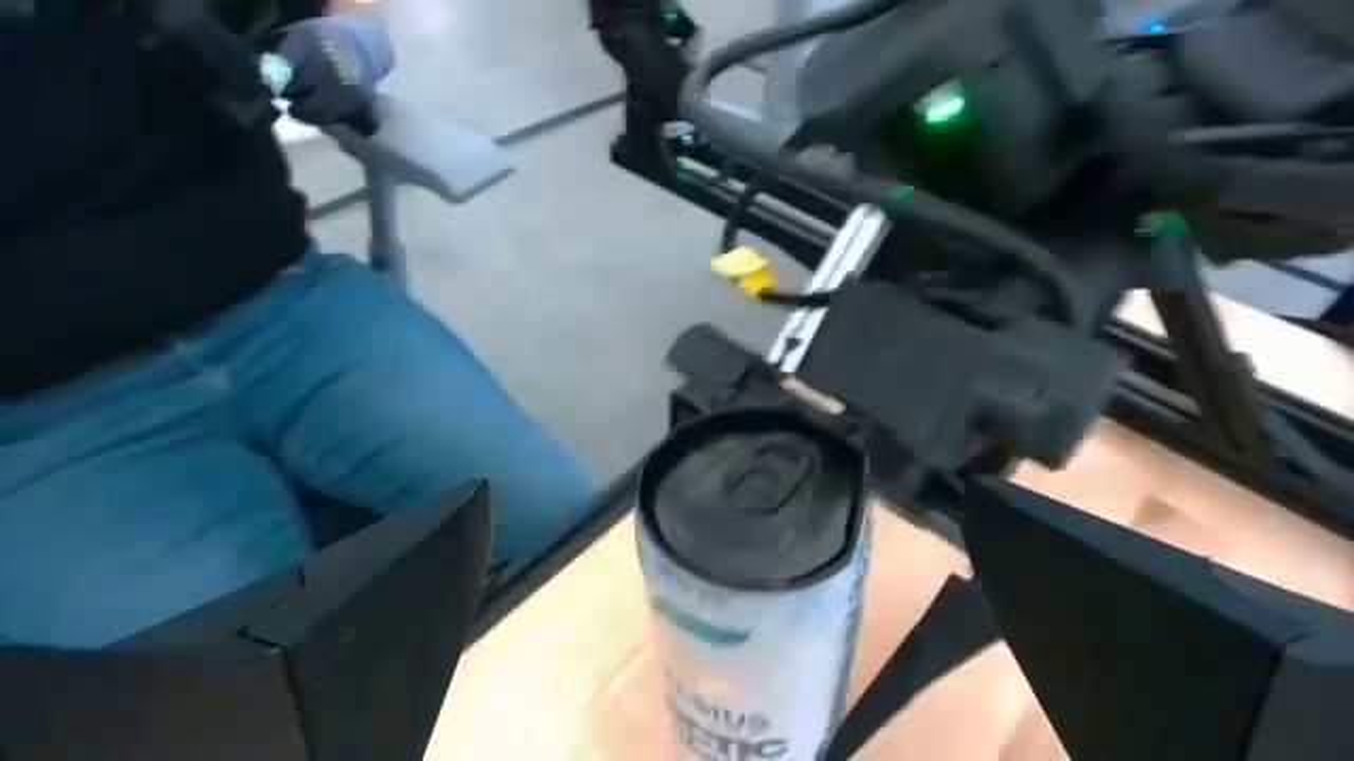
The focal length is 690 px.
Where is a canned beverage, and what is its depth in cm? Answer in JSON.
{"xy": [754, 540], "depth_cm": 14.2}
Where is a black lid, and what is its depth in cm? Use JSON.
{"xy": [754, 476], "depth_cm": 15.3}
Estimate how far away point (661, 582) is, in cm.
14.5
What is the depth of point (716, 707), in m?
0.162
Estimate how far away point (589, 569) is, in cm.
33.6
